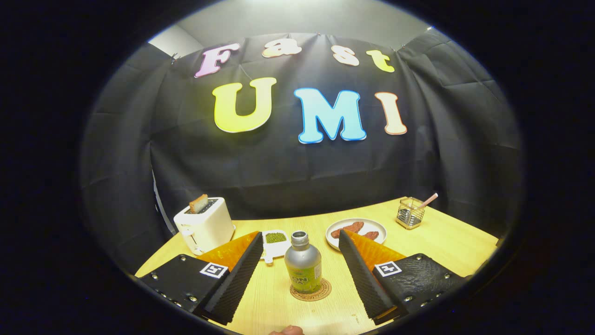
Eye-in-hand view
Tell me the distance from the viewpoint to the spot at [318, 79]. about 24.5 inches
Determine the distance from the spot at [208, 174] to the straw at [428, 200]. about 34.8 inches
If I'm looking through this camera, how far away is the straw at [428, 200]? about 14.4 inches
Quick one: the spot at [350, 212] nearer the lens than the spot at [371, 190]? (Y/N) Y
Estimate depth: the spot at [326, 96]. about 25.1 inches
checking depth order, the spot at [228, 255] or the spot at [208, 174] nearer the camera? the spot at [228, 255]
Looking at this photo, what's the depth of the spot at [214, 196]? about 24.4 inches
